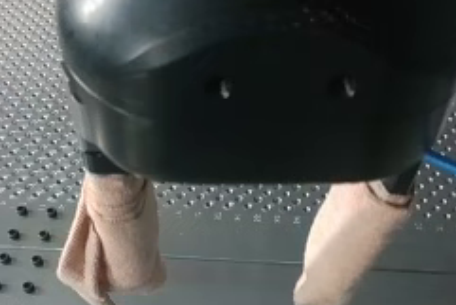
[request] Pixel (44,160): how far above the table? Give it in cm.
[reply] 0.0 centimetres
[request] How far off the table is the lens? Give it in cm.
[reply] 43.9 centimetres
